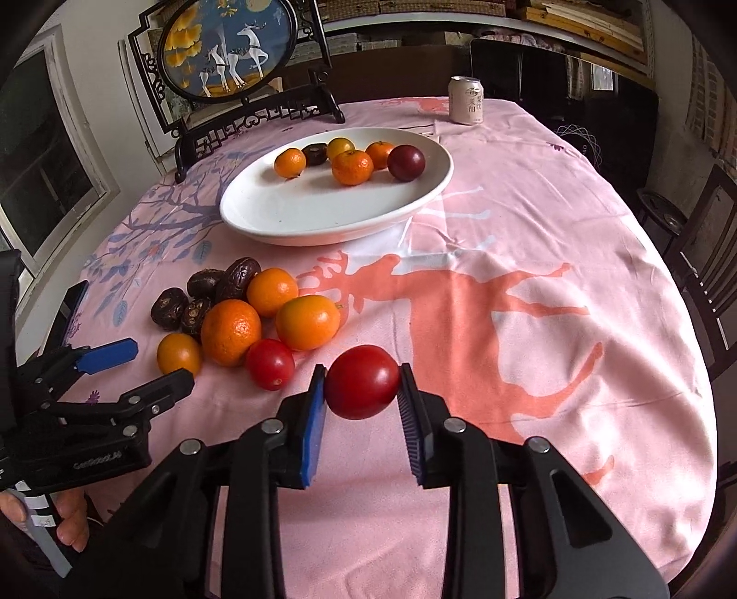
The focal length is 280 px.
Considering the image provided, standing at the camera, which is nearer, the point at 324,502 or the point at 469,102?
the point at 324,502

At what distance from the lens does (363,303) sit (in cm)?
20.2

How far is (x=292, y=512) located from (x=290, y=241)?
18.8cm

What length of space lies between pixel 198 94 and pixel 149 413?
2.091 feet

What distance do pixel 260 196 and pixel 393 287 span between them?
0.724ft

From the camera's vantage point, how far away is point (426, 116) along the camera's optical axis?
0.461m

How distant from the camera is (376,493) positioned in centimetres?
11.8

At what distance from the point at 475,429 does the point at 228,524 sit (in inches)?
2.65

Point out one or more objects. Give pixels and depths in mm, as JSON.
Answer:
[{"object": "red plum tomato", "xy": [362, 381], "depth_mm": 105}]

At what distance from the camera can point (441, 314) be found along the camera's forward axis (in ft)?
0.598

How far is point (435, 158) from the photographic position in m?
0.281

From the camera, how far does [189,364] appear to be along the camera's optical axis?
169 millimetres

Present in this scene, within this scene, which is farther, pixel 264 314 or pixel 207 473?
pixel 264 314

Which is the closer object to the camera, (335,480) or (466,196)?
(335,480)

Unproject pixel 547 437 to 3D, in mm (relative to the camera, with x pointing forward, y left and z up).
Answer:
(119, -100, -74)

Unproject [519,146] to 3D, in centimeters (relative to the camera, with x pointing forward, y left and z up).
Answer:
(32.7, -22.8, 22.8)

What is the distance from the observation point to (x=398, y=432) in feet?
0.465

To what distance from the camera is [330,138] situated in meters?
0.361
